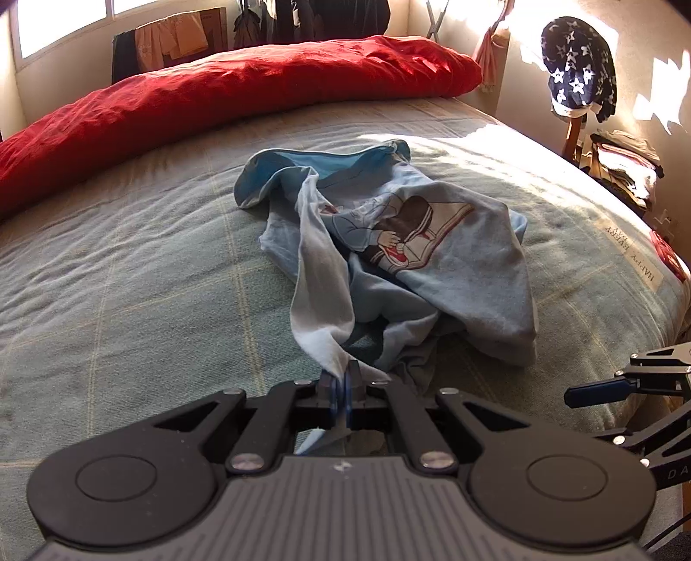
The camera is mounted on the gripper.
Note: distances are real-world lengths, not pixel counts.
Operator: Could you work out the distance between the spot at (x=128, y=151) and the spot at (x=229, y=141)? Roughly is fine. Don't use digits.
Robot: twenty-three centimetres
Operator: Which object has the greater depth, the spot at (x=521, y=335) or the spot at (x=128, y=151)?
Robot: the spot at (x=128, y=151)
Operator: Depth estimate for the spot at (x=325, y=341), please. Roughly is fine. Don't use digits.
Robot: fifteen centimetres
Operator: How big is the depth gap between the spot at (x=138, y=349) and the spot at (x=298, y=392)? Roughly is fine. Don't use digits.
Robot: fourteen centimetres
